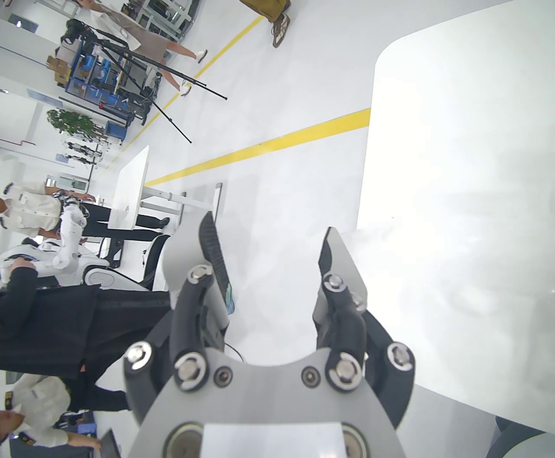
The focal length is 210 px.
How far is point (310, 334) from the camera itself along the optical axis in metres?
1.065

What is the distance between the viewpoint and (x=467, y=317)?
10.08 inches

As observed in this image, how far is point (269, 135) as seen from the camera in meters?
1.521

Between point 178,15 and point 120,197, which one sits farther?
point 178,15

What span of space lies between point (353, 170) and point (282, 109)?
2.542ft

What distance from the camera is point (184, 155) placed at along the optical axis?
248.8 cm

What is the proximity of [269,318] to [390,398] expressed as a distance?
1.287 metres

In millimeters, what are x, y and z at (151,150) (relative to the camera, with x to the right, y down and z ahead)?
(-1972, -1348, 3398)

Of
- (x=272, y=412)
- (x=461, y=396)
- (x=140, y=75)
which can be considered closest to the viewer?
(x=272, y=412)

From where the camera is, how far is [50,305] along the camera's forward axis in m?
0.812

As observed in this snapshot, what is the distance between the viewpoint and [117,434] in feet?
7.422

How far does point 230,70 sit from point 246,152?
114.5 cm

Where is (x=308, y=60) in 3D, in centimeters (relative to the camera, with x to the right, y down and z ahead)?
(26.7, -117.6, 137.7)

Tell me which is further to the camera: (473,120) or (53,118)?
(53,118)

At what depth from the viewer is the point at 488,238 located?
9.99 inches

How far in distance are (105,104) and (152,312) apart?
16.903ft

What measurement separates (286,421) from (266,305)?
4.309 feet

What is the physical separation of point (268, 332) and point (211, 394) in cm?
132.1

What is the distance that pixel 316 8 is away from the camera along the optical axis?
139.2cm

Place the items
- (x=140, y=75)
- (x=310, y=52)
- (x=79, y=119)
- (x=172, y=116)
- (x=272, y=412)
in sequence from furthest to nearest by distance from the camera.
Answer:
(x=79, y=119) > (x=140, y=75) > (x=172, y=116) > (x=310, y=52) > (x=272, y=412)

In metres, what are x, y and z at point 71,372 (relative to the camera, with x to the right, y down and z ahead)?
(-0.877, 0.628, 0.833)

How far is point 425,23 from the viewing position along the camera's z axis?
34.94 inches

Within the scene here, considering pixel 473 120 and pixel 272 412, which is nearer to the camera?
pixel 272 412
